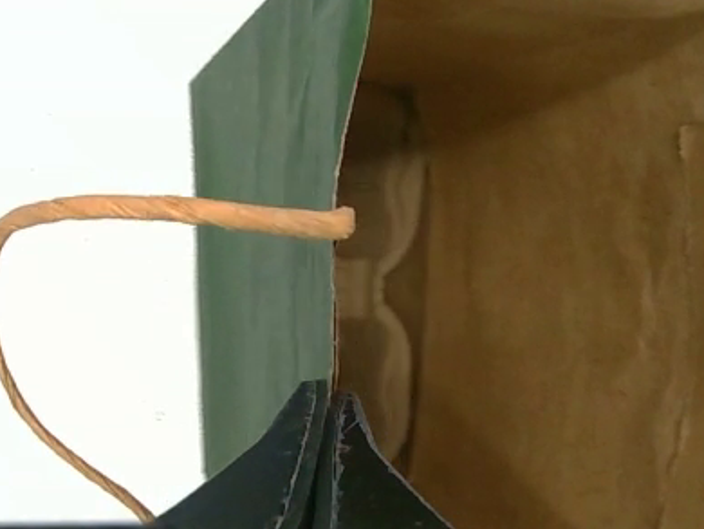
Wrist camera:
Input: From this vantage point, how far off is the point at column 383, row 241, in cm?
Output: 34.6 cm.
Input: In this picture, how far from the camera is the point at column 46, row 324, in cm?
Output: 44.9 cm.
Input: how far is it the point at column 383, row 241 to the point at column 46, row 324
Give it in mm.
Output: 239 mm.
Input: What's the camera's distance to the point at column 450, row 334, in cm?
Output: 32.5 cm.
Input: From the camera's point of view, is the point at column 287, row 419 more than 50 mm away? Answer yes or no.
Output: Yes.
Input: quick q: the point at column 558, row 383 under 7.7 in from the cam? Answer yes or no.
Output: No.
